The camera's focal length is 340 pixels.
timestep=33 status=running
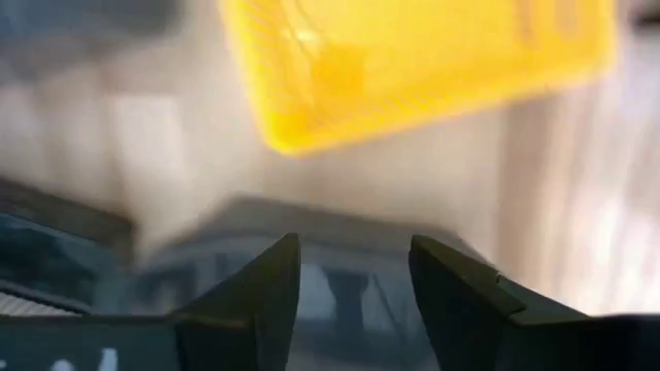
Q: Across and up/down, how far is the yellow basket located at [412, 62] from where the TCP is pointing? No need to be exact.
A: 2 in right; 2 in up
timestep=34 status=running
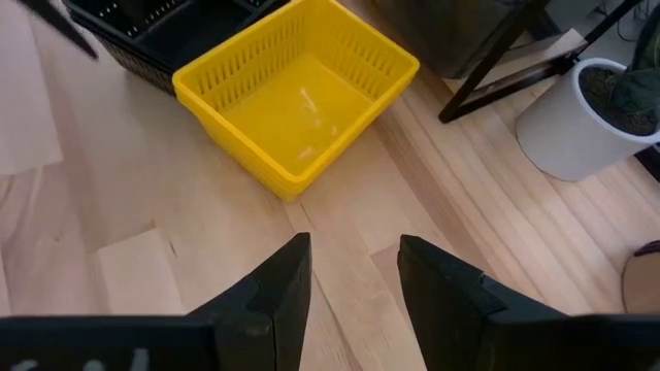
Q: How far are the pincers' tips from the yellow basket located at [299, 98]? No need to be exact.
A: 9 in
